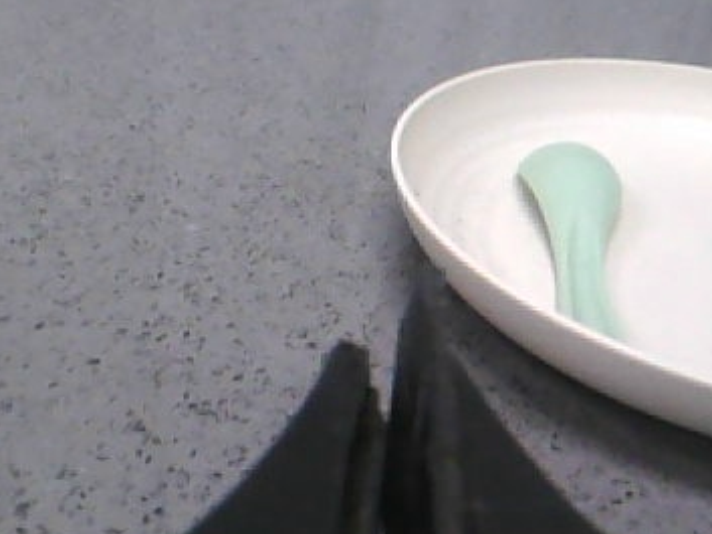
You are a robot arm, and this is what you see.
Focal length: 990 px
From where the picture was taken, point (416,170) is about 31.4cm away.
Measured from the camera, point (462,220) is 32.2cm away.
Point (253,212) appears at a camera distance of 32.6cm.
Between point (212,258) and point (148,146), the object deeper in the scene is point (148,146).
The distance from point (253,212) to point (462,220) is 6.9cm.
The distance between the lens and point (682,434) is 24.4cm.
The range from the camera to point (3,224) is 30.5cm.
